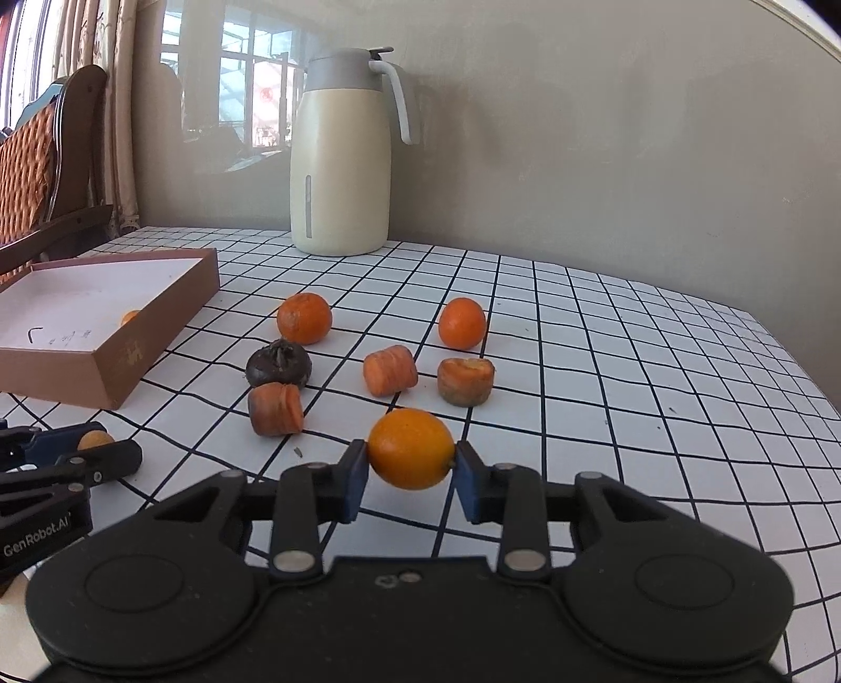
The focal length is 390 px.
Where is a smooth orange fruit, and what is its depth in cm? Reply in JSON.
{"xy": [462, 323], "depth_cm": 28.5}
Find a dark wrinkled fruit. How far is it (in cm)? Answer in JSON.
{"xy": [284, 361], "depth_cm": 23.3}
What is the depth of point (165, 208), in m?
0.674
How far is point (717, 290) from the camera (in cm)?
48.0
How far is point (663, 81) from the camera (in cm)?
36.0
